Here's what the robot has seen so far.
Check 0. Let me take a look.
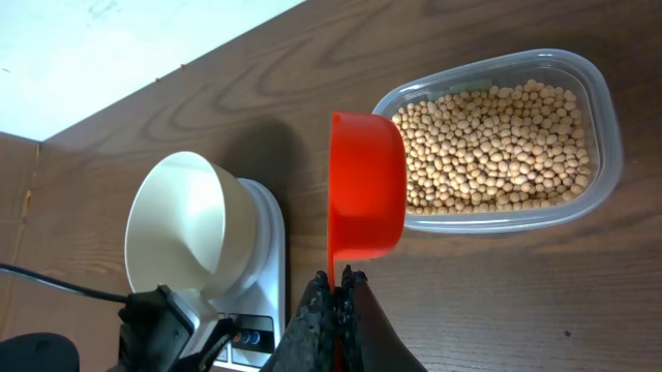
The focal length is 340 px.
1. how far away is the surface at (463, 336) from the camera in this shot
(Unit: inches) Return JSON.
{"estimate_in": 10.8}
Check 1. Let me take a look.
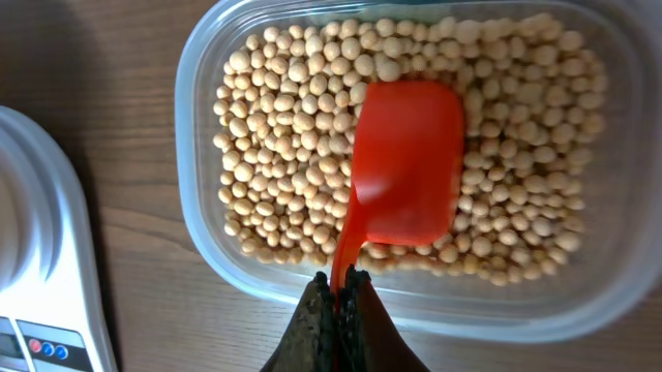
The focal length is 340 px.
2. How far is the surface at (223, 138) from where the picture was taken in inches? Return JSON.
{"estimate_in": 5.3}
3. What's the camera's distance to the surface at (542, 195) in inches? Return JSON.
{"estimate_in": 4.6}
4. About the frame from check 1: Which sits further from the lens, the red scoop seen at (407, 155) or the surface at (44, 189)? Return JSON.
{"estimate": "surface at (44, 189)"}
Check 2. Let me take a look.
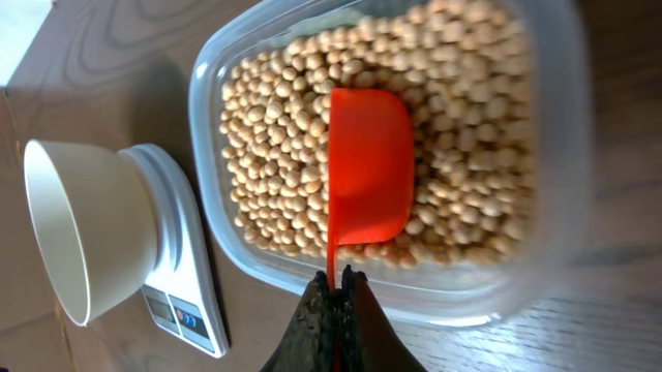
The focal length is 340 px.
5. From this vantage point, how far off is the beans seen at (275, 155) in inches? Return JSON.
{"estimate_in": 6.3}
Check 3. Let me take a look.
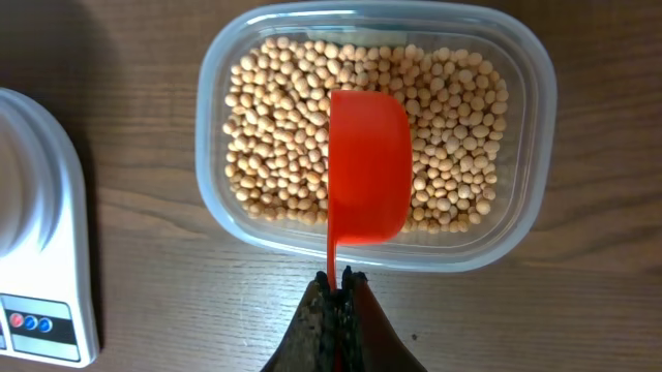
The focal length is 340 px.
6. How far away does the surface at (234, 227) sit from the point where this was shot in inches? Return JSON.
{"estimate_in": 6.6}
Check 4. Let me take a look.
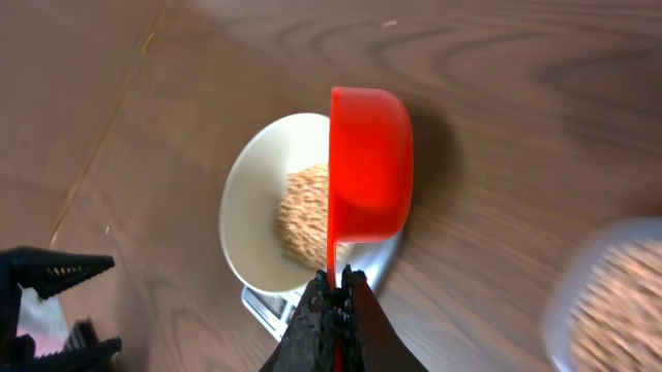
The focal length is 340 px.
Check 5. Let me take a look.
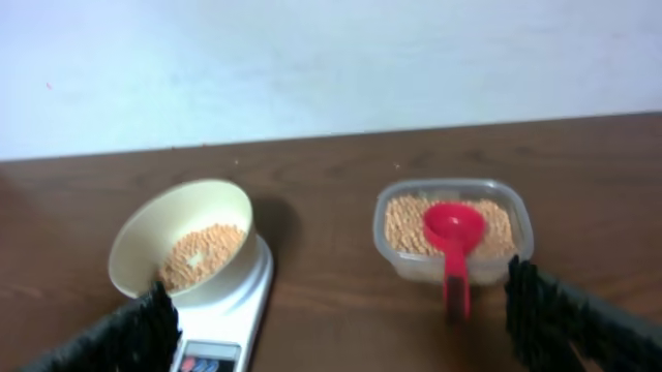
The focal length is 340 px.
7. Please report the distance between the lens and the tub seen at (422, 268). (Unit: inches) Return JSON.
{"estimate_in": 13.6}
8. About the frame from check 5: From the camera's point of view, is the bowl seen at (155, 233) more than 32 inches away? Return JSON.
{"estimate": false}
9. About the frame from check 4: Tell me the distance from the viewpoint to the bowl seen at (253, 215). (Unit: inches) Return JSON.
{"estimate_in": 14.5}
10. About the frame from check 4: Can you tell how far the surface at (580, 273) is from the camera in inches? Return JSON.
{"estimate_in": 7.8}
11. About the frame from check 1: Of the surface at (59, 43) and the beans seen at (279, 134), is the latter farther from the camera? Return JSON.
{"estimate": false}
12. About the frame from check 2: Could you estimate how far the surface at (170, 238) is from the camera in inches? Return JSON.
{"estimate_in": 12.0}
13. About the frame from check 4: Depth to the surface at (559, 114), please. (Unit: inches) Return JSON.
{"estimate_in": 11.4}
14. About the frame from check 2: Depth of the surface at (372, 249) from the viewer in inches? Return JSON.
{"estimate_in": 5.3}
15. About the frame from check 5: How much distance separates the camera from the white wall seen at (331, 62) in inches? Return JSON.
{"estimate_in": 21.5}
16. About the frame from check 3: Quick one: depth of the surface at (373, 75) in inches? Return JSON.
{"estimate_in": 6.5}
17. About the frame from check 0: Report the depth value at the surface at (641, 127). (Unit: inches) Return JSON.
{"estimate_in": 9.6}
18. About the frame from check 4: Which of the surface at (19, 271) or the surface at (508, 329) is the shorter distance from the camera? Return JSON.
{"estimate": "surface at (508, 329)"}
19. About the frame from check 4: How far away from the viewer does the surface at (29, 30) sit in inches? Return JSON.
{"estimate_in": 28.0}
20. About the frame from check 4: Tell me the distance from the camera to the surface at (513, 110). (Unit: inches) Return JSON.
{"estimate_in": 12.3}
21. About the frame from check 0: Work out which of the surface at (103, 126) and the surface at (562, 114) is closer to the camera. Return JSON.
{"estimate": "surface at (562, 114)"}
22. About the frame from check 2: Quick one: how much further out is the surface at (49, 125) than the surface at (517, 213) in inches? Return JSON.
{"estimate_in": 20.8}
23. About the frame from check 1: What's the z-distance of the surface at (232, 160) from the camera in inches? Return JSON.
{"estimate_in": 5.4}
